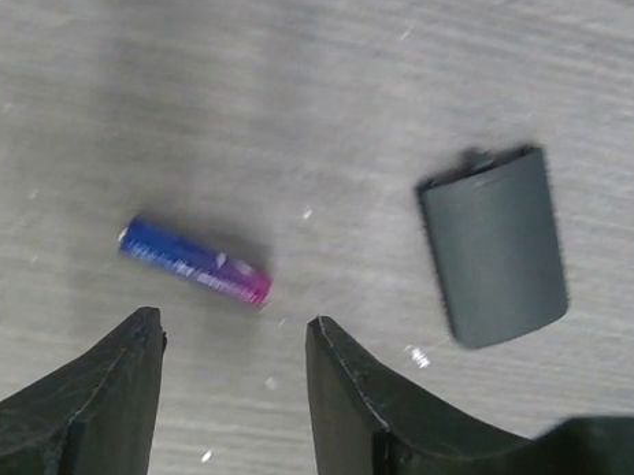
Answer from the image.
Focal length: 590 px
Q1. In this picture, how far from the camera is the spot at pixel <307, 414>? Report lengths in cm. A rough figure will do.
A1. Roughly 19 cm.

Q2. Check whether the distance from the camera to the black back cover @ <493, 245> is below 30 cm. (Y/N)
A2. Y

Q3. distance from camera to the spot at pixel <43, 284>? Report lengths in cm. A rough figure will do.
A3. It's about 16 cm away.

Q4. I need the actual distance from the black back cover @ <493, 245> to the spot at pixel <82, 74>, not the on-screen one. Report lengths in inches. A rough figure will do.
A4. Close to 5 in.

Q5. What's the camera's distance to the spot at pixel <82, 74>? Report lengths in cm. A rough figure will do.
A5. About 15 cm from the camera.

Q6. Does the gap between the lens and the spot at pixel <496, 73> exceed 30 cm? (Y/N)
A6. N

